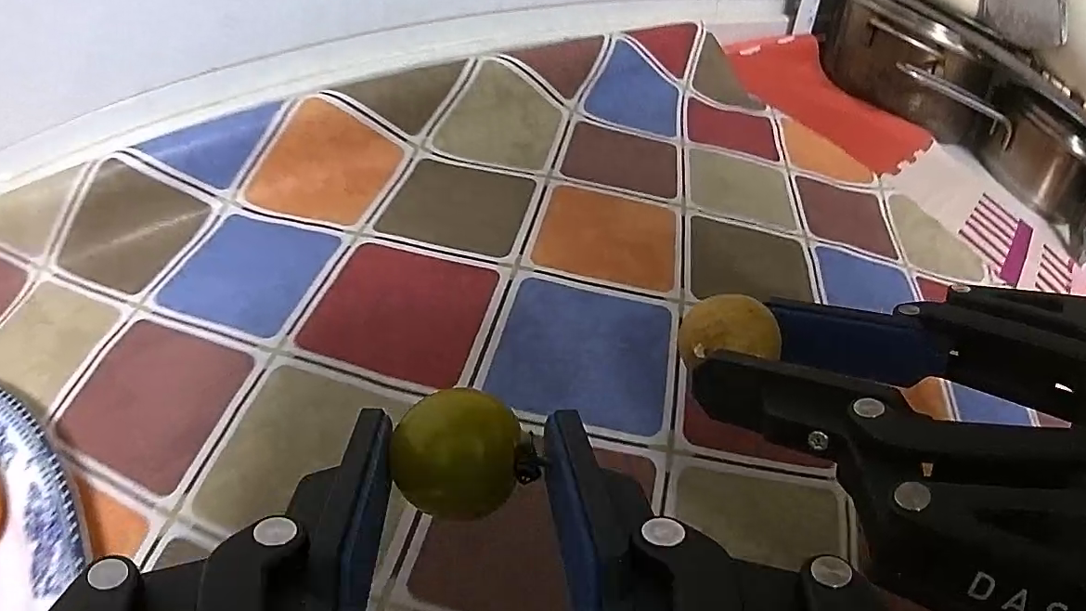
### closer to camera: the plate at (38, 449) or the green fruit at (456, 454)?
The green fruit.

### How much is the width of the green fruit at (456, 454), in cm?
Approx. 2.9 cm.

